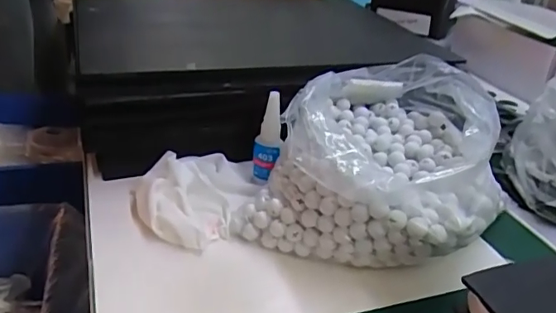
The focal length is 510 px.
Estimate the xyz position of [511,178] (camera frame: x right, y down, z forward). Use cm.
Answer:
(29.0, 2.7, 62.6)

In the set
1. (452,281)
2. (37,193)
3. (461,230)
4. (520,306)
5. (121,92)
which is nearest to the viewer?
(520,306)

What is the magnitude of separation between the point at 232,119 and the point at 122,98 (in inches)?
5.06

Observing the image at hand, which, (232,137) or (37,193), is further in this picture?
(37,193)

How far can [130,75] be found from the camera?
541mm

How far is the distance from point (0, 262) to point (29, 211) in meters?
0.117

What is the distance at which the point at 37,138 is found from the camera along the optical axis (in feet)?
4.378

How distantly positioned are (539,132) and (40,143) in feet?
3.890

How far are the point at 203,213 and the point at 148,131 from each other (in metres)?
0.121

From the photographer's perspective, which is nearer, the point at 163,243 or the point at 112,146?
the point at 163,243

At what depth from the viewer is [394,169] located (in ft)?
1.576

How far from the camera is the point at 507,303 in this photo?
1.081 ft

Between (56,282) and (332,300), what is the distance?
0.537 m

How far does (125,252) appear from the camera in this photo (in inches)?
19.03

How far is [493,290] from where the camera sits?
34.0 cm

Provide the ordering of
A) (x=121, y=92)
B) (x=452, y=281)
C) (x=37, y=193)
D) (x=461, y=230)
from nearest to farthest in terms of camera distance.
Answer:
(x=461, y=230), (x=452, y=281), (x=121, y=92), (x=37, y=193)

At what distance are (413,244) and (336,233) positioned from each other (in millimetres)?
67

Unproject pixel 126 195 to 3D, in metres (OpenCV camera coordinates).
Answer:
(-0.164, 0.042, 0.546)

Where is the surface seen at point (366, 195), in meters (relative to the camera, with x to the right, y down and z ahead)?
(0.072, 0.032, 0.410)

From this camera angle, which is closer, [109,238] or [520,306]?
[520,306]

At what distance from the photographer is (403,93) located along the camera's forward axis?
0.617 meters

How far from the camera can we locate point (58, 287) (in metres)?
0.791

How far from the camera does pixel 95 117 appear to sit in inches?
20.63
